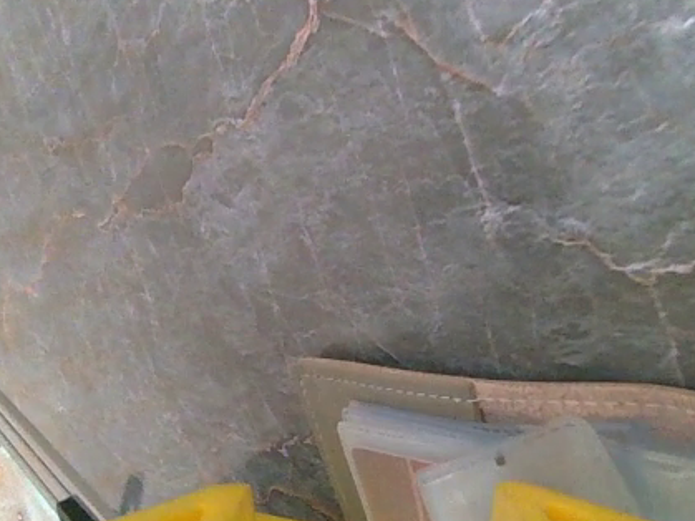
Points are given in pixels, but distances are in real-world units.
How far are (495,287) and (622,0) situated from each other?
4.8cm

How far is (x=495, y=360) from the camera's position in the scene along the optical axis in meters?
0.114

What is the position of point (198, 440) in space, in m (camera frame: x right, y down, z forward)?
(-0.053, 0.064, 0.231)

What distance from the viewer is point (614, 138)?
0.086 metres

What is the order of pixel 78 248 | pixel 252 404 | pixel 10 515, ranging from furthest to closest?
pixel 10 515 → pixel 78 248 → pixel 252 404

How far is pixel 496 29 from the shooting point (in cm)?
9.4

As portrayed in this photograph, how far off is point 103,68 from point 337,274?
109 millimetres

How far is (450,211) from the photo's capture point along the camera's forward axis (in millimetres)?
111

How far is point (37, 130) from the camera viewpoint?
0.257 metres

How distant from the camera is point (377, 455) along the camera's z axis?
0.129 meters

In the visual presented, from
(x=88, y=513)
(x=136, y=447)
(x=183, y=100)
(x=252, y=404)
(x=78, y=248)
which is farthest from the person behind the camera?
(x=88, y=513)

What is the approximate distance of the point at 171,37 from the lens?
0.531 ft

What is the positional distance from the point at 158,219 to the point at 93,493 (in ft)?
0.827

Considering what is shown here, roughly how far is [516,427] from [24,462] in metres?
0.508

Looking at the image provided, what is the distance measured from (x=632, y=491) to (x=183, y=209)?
137mm

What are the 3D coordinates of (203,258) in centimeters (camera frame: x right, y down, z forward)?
(-4.1, -0.1, 18.6)

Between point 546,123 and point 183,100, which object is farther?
point 183,100

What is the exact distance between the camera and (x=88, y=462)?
1.209 feet

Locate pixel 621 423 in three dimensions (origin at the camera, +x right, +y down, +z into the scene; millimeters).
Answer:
(41, 25, 96)

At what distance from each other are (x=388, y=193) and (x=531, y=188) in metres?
0.031

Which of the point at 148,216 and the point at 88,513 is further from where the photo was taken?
the point at 88,513

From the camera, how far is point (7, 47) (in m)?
0.254

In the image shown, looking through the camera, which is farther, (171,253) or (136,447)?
(136,447)
